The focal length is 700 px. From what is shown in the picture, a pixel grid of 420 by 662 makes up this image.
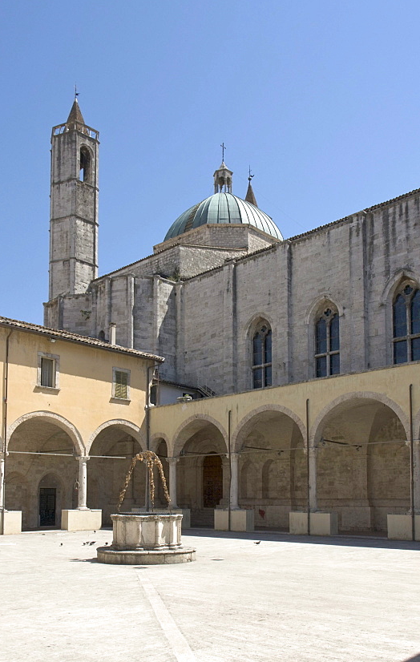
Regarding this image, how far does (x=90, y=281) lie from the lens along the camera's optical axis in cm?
4054

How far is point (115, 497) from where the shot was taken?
1230 inches

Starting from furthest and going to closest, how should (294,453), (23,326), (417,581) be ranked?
(294,453) > (23,326) > (417,581)

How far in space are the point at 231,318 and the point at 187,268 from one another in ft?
22.7

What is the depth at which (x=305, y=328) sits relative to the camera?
29475mm

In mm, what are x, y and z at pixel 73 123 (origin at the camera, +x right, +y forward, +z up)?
(-8170, 42277, 12365)

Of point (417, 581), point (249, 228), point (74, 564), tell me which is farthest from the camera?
point (249, 228)

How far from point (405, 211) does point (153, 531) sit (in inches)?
704

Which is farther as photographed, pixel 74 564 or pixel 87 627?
pixel 74 564

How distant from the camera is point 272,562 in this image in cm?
1420

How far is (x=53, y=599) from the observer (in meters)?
8.99

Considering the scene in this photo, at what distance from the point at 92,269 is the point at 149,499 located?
16702 millimetres

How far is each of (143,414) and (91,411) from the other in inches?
113

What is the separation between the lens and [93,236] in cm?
4139

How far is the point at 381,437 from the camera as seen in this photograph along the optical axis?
2660cm

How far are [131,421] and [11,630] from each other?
2135 centimetres

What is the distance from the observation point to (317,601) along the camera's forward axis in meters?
8.95

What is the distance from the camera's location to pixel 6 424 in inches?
926

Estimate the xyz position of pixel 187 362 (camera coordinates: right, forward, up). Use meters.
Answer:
(-1.13, 34.64, -1.57)

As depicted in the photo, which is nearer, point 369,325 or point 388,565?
point 388,565

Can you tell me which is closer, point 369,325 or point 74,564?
point 74,564

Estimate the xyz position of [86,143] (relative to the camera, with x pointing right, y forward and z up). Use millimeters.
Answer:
(-7453, 42536, 11292)

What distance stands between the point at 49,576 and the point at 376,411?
1665 centimetres
